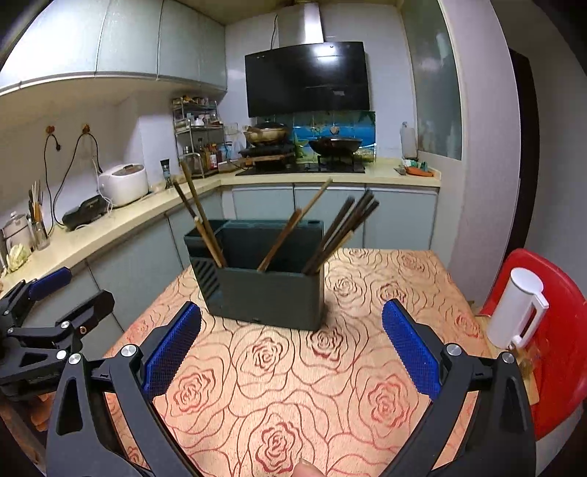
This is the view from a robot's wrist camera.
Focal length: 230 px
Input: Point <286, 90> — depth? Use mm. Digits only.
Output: 1295
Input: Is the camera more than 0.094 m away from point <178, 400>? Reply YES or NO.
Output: YES
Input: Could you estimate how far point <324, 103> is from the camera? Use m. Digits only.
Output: 1.285
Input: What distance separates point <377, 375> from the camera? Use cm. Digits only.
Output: 25.3
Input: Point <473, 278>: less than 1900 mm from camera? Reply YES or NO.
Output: YES
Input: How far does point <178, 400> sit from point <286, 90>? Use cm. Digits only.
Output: 164.9
